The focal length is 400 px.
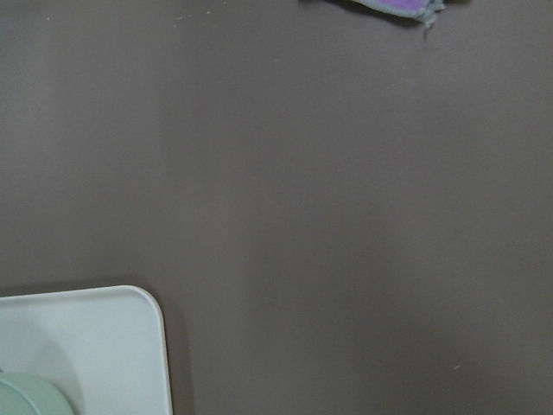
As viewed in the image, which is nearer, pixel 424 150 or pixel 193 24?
pixel 424 150

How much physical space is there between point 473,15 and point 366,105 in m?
0.10

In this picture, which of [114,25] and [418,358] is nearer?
[418,358]

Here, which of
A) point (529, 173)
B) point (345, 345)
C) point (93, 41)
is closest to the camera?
point (529, 173)

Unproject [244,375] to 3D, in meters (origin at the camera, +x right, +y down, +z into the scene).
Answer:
(-0.028, 0.143, 0.337)

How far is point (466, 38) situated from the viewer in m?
0.30

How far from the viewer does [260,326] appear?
33.5 centimetres

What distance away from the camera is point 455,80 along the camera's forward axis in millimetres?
300

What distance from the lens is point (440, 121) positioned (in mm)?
302

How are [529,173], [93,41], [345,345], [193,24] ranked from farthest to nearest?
1. [93,41]
2. [193,24]
3. [345,345]
4. [529,173]

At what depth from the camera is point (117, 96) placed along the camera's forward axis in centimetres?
37.6

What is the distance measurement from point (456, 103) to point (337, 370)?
0.23 m

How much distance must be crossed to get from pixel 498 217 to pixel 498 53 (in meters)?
0.12

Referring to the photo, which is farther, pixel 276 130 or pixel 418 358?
pixel 276 130

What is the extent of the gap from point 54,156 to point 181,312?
200mm

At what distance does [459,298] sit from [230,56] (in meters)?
0.27

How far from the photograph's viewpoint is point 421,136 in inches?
12.03

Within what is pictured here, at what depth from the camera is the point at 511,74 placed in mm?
291

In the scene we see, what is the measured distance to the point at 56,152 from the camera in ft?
1.28

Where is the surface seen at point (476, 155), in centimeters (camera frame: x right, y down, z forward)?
(14.7, -3.8, 29.5)

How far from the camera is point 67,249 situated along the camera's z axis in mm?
385

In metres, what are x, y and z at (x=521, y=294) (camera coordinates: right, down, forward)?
(0.175, 0.063, 0.286)

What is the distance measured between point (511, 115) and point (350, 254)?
0.511ft
